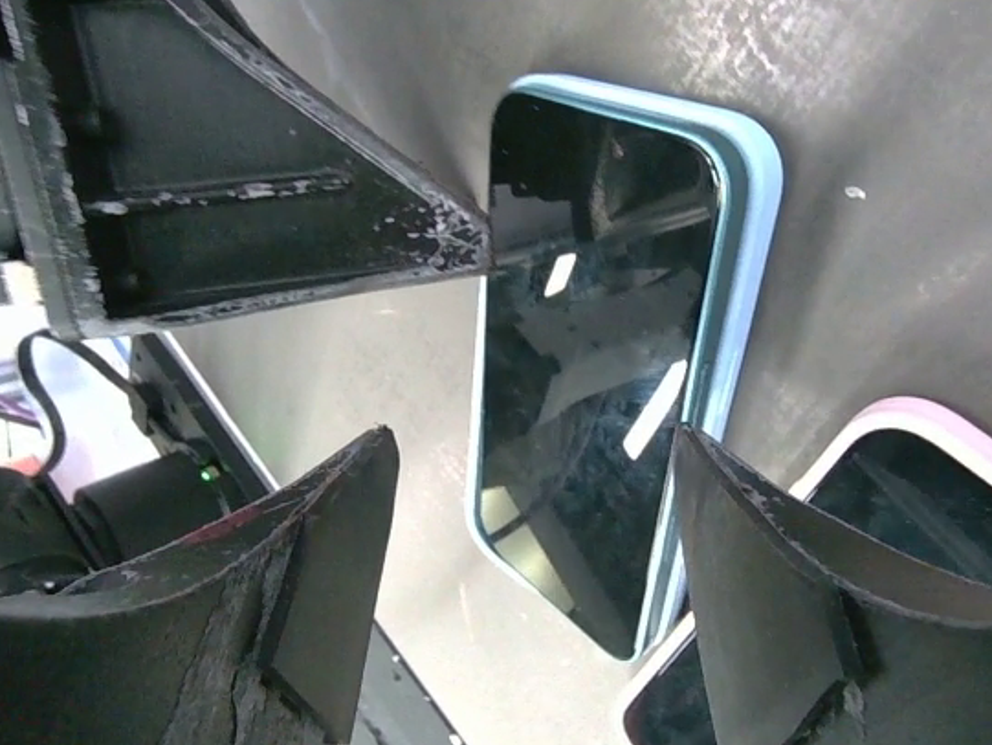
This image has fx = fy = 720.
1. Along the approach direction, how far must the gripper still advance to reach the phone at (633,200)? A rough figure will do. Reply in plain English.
Roughly 44 millimeters ahead of the tips.
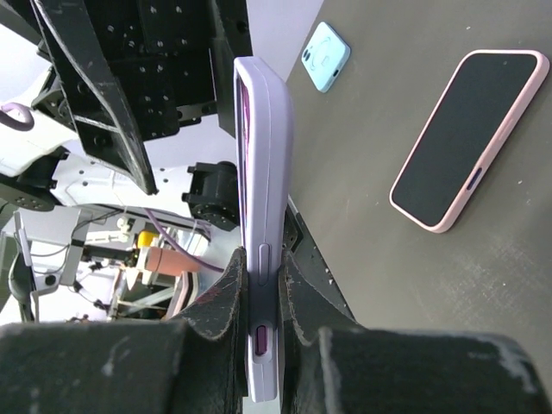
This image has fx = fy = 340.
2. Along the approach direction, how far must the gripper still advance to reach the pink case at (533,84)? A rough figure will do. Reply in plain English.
Roughly 139 millimeters ahead of the tips.
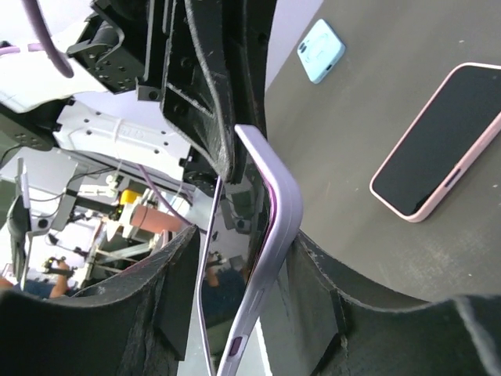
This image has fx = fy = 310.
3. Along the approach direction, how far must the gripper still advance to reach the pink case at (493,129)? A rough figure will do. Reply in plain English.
Roughly 115 millimeters ahead of the tips.
